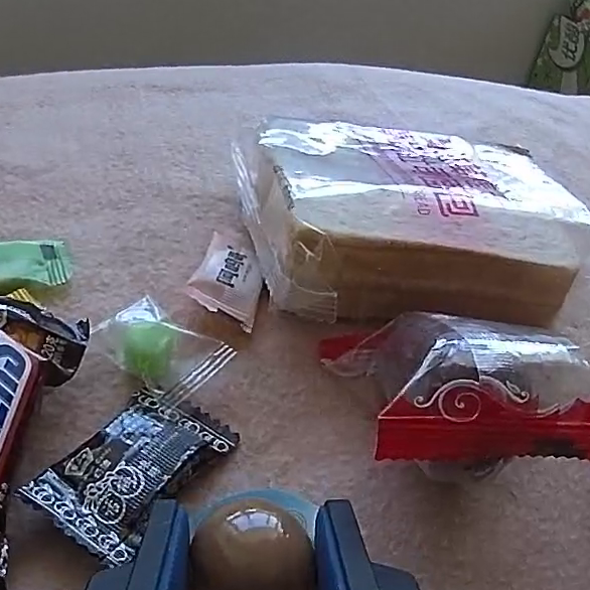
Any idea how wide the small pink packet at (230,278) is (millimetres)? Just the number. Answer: 21
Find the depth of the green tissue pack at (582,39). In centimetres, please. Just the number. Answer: 77.6
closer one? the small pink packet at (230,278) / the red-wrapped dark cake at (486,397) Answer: red-wrapped dark cake
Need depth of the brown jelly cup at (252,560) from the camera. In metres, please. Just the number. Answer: 0.111
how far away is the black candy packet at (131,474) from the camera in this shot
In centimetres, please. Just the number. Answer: 12.9
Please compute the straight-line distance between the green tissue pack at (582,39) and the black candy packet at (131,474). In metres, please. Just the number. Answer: 0.996
